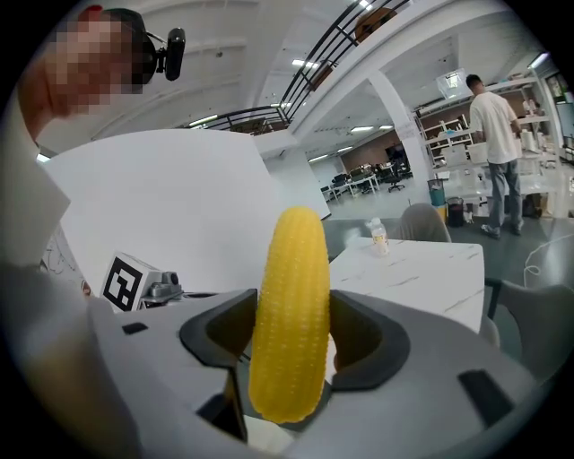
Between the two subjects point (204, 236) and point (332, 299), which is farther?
point (204, 236)

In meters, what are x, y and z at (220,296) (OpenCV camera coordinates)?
(-0.051, 0.051, 0.087)

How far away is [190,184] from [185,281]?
3.139ft

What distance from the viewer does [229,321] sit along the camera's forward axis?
7.2cm

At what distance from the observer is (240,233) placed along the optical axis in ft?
4.311

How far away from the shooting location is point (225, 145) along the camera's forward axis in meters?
1.200

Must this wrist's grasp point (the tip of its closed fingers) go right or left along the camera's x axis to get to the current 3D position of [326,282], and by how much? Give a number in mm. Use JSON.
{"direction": "right", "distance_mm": 38}

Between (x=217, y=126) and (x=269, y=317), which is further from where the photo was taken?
(x=217, y=126)

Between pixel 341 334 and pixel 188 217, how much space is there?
1426 mm

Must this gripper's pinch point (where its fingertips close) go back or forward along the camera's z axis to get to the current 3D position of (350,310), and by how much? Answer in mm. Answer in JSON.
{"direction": "back", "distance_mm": 31}

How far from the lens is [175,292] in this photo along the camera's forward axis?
6.89 inches

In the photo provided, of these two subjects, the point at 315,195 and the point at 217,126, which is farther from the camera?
the point at 315,195

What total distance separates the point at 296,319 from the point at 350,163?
6543mm

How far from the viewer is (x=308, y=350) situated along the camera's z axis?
0.079 metres

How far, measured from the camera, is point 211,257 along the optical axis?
47.47 inches

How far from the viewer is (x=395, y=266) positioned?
1.596ft

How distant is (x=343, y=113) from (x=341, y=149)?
2.391m

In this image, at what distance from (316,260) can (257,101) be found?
20.062 feet

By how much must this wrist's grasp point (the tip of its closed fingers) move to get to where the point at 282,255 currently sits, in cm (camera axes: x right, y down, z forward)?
(0.1, -3.0, 0.1)

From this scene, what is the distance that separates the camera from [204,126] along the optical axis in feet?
9.157

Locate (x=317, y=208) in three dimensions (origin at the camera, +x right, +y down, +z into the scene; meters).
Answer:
(1.016, -0.661, 4.877)

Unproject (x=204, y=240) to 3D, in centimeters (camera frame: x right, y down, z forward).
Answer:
(-81.0, 13.7, 117.6)

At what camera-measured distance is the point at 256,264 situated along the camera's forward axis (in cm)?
139.7

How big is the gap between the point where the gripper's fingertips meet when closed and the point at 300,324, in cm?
3.1

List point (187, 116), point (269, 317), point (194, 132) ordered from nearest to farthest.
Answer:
point (269, 317)
point (194, 132)
point (187, 116)

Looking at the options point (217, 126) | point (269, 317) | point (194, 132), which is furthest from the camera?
point (217, 126)

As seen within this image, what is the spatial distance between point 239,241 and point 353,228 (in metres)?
2.487
